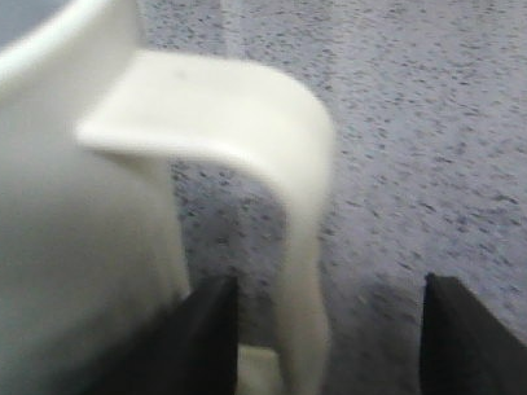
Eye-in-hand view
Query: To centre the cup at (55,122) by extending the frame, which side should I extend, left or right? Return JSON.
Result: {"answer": "left"}
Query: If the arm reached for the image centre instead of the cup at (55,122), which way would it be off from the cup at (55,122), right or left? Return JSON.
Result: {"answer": "right"}
